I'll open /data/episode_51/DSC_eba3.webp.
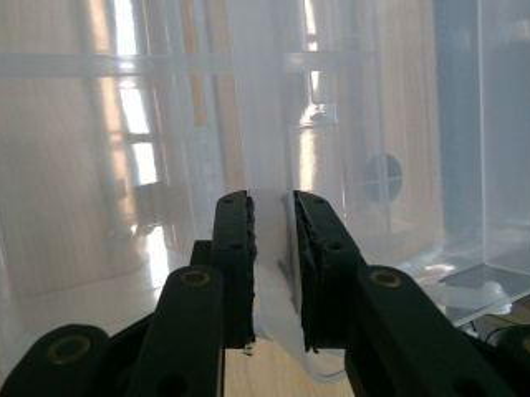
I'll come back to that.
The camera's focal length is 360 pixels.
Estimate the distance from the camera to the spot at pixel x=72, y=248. 229 mm.
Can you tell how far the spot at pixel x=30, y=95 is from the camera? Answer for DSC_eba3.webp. 216 mm.
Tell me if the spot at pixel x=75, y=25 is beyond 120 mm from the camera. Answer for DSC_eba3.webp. Yes.
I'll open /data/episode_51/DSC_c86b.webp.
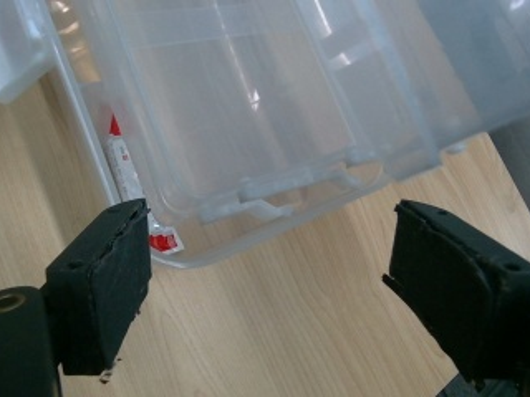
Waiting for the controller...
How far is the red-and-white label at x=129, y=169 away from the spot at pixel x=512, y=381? 228 mm.
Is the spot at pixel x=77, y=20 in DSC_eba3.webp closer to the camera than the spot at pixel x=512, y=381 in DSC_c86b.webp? No.
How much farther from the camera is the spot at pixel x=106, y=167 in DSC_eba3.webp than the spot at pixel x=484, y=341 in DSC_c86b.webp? 168 mm.
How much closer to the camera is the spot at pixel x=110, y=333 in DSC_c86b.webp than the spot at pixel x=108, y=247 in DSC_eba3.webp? 169 mm.
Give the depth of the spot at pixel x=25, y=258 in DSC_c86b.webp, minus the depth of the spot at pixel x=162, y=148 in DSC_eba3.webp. -41 mm.
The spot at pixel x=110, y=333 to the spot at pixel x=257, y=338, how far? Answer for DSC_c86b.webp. 219 mm.
